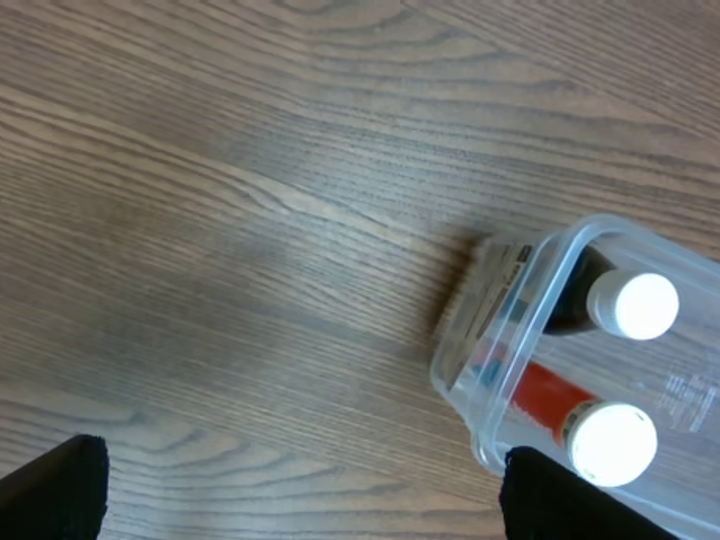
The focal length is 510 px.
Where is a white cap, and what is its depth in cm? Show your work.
Pixel: (631, 297)
Edge pixels: (629, 338), (636, 271)
Size in pixels = √((636 − 629)² + (338 − 271)²) = 67 px
Physical size ≈ 2.9 cm
Depth = focal length × physical size / size in pixels = 510 × 2.9 / 67 = 22.1 cm
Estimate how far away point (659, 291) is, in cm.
21.6
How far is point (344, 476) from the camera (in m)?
0.336
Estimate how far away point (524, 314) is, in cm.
25.1
